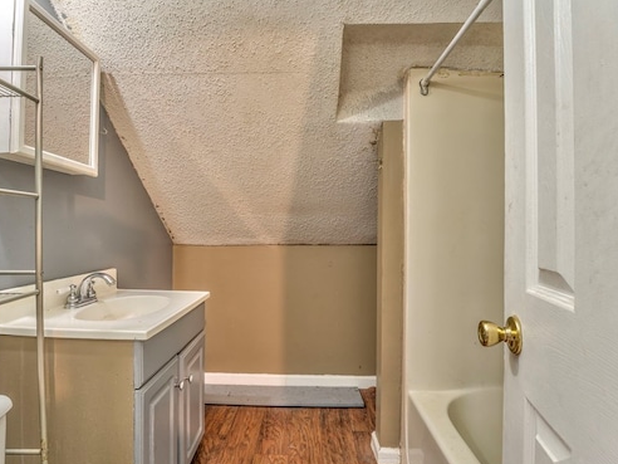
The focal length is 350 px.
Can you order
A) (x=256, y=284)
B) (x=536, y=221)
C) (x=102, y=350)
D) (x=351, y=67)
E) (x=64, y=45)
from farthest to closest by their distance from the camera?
(x=256, y=284) → (x=351, y=67) → (x=64, y=45) → (x=102, y=350) → (x=536, y=221)

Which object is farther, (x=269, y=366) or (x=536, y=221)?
(x=269, y=366)

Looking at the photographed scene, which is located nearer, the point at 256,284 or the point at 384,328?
the point at 384,328

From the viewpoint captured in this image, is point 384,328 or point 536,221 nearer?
point 536,221

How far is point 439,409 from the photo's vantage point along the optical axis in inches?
57.6

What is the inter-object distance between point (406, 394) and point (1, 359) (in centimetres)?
155

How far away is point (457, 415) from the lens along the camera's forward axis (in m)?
1.53

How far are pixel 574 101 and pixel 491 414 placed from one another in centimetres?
153

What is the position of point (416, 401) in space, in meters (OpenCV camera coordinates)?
(0.45, 0.71, 1.52)

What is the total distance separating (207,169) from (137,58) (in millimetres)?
632

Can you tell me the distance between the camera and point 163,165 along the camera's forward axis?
189cm

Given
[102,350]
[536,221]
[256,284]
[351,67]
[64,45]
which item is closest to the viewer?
[536,221]

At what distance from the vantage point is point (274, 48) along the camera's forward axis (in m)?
1.47

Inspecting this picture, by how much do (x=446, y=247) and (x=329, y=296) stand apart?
1070mm

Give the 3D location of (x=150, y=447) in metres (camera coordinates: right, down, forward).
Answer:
(-0.53, 0.71, 1.14)

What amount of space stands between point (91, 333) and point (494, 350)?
160 centimetres

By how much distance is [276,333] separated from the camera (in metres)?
2.49

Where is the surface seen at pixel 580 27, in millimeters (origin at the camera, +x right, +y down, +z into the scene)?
(342, -259, 460)

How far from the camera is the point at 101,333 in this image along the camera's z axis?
3.44 feet

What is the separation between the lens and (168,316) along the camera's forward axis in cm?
121

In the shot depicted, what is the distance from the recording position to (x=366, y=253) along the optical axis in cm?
248

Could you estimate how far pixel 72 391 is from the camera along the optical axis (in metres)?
1.07

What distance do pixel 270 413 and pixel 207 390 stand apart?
52 cm
